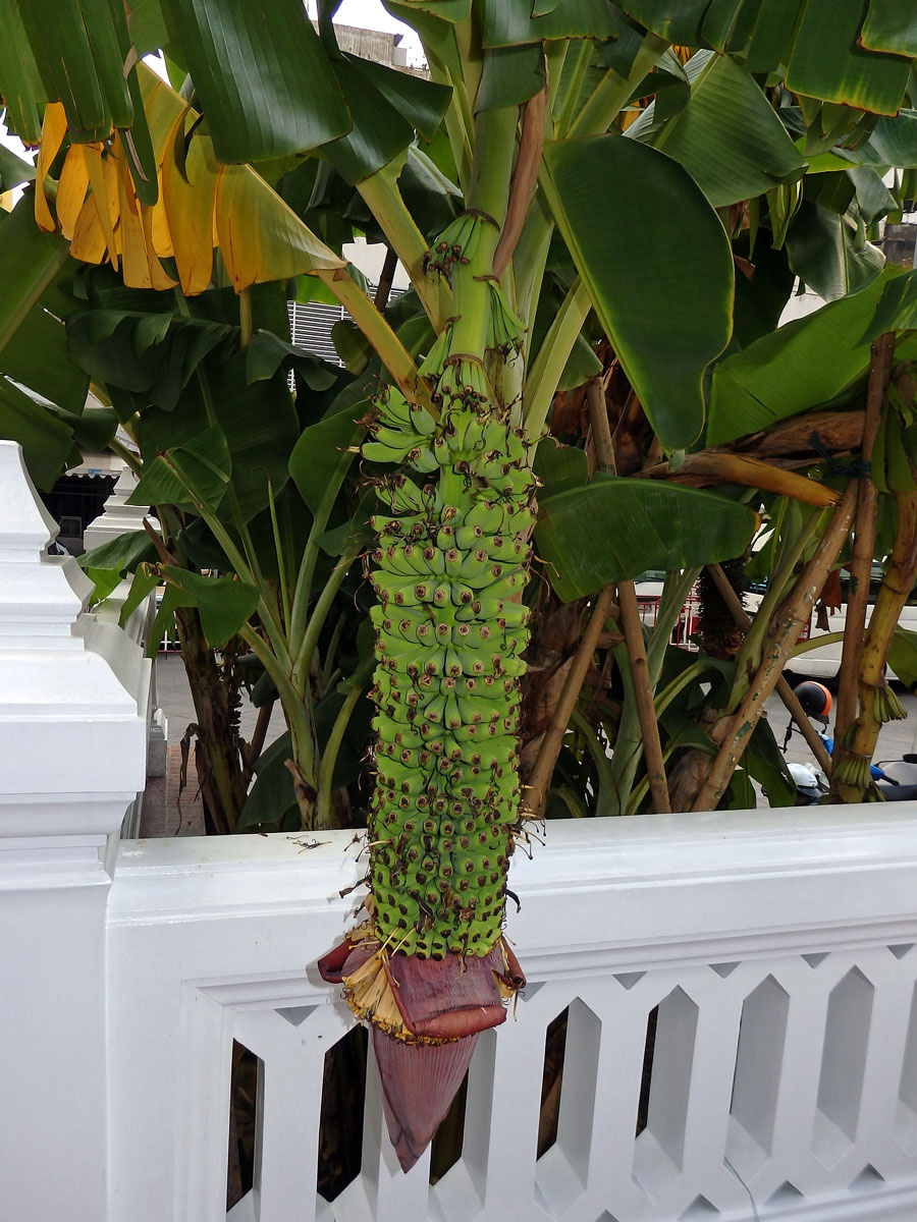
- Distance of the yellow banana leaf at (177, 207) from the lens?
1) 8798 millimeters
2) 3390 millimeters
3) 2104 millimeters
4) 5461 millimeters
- 3)
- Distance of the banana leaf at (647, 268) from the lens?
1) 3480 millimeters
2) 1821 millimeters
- 2)
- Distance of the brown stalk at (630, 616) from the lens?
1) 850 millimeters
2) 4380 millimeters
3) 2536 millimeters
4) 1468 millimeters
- 3)
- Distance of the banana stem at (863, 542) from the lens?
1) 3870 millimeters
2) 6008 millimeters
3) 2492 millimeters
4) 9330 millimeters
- 3)
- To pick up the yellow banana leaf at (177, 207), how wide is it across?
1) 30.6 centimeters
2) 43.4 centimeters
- 1)
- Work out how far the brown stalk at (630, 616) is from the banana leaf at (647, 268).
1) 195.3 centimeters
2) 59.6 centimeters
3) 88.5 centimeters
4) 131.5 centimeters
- 3)
